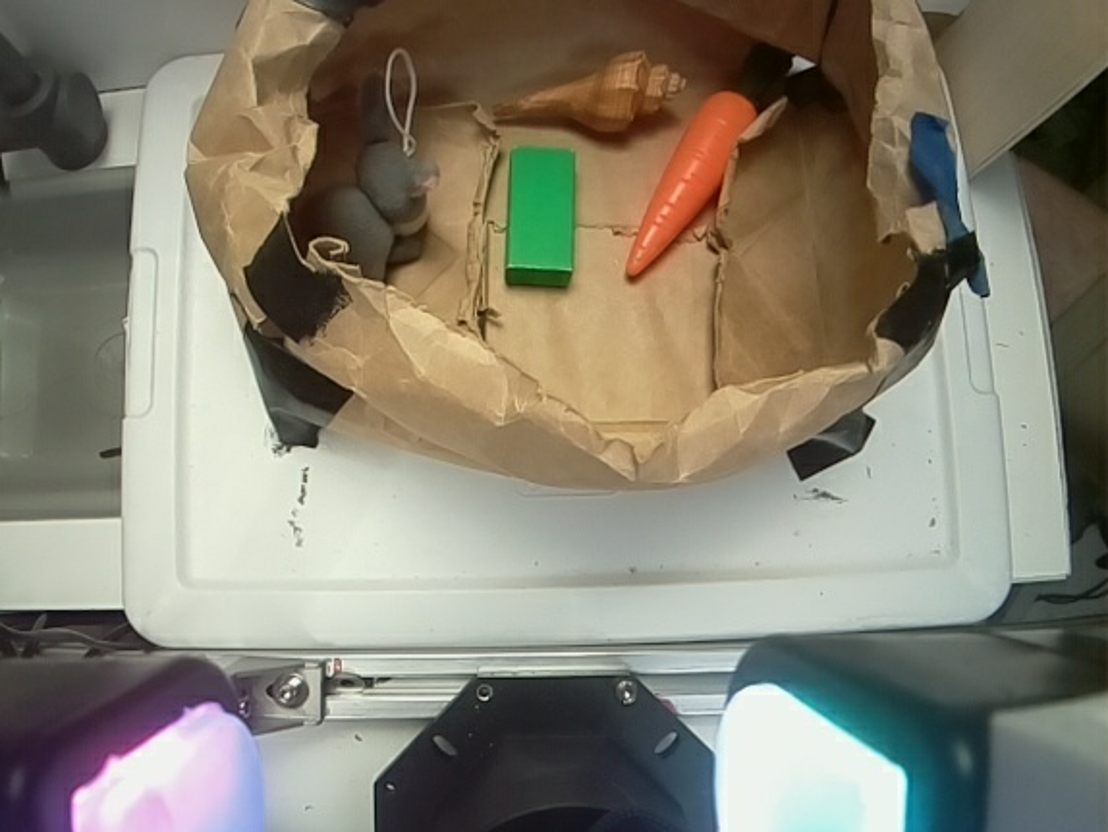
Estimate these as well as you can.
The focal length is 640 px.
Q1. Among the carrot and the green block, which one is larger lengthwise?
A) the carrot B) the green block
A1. A

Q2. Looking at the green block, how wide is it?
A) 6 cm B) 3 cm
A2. B

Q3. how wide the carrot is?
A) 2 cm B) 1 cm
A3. A

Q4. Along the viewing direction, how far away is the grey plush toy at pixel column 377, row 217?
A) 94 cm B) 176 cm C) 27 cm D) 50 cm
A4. C

